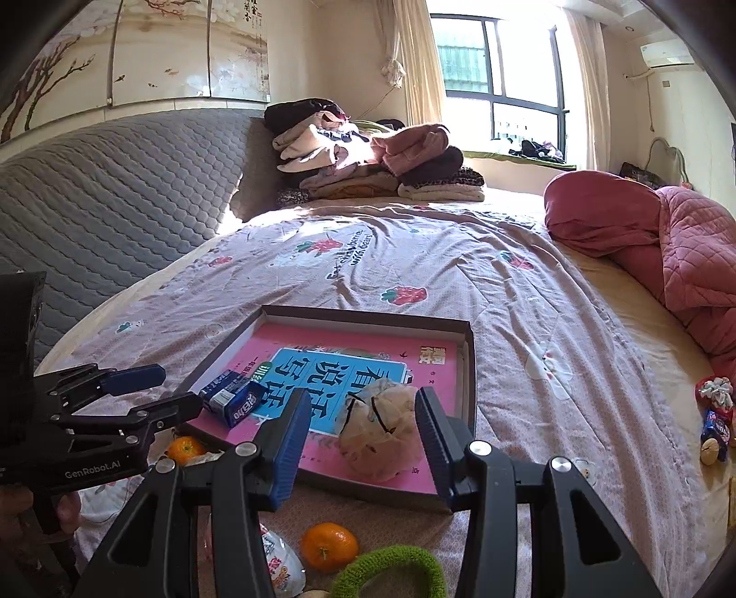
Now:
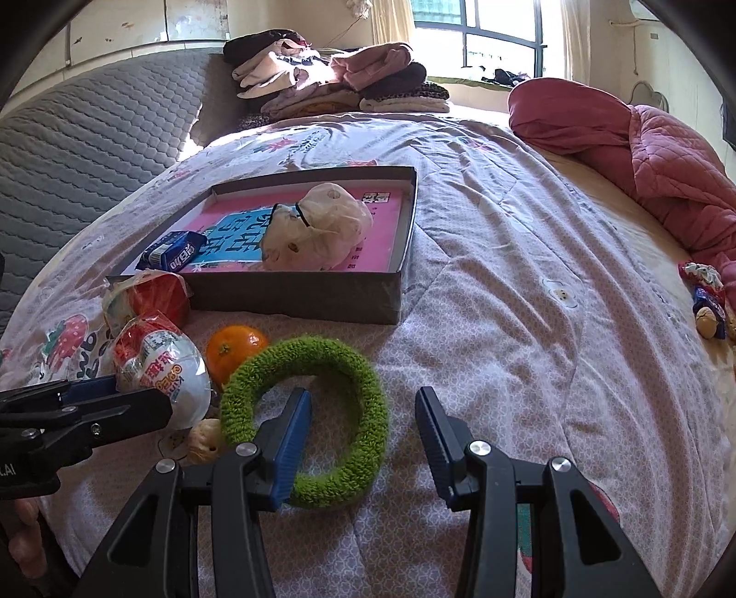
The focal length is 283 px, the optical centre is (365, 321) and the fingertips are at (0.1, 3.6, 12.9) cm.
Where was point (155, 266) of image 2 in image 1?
[217, 414]
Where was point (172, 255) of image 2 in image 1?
[235, 407]
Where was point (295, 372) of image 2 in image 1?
[382, 571]
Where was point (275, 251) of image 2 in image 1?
[355, 452]
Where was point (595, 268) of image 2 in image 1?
[618, 436]
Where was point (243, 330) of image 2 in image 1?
[334, 530]
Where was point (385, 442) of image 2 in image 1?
out of view
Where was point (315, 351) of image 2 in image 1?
[402, 560]
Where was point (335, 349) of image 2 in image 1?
[413, 555]
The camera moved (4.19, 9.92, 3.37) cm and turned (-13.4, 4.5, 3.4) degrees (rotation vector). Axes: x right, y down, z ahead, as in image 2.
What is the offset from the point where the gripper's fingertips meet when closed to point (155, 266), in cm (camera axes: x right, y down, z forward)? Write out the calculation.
In image 1: (217, 414)
Lens distortion: too large to triangulate
Estimated depth ≈ 21.9 cm
Right of the camera ≈ -20.7 cm
Down from the camera ≈ -5.5 cm
From the fingertips = (right, down, depth) - fingertips = (-20.7, -5.5, 21.9) - (0.1, 3.6, 12.9) = (-20.8, -9.1, 9.0) cm
Between the fingers? no
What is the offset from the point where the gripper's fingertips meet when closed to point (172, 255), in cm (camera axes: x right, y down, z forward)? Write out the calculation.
In image 1: (235, 407)
Lens distortion: too large to triangulate
Estimated depth ≈ 22.5 cm
Right of the camera ≈ -18.9 cm
Down from the camera ≈ -6.5 cm
From the fingertips = (right, down, depth) - fingertips = (-18.9, -6.5, 22.5) - (0.1, 3.6, 12.9) = (-19.0, -10.1, 9.6) cm
Between the fingers? no
